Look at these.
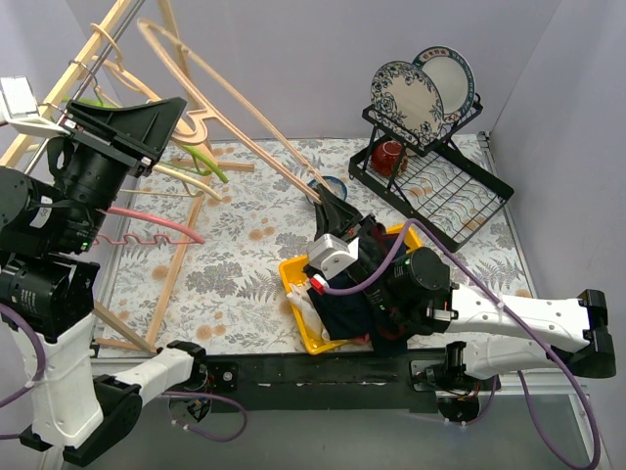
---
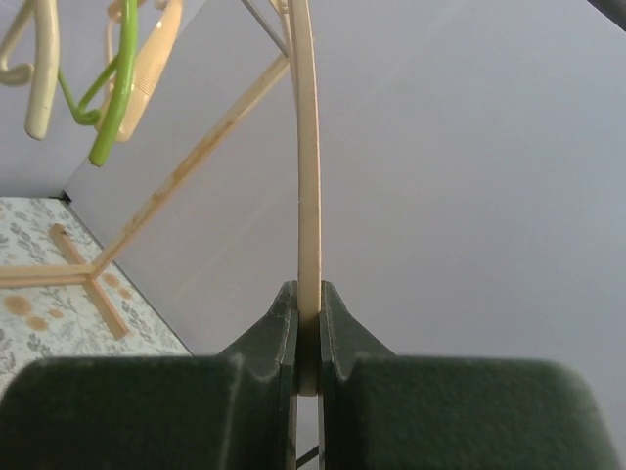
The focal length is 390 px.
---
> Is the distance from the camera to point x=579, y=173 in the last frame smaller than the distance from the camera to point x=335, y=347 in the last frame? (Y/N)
N
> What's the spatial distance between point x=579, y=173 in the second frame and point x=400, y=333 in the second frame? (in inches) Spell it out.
Sixteen inches
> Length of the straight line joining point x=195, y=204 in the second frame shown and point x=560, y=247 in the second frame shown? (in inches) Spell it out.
Twenty-eight inches
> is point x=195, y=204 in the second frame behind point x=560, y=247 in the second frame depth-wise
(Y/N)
Y
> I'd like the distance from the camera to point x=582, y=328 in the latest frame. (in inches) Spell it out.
Twenty-six inches
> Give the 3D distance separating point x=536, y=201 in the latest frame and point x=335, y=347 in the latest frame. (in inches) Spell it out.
Twenty-eight inches
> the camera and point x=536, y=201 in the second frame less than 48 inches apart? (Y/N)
Y
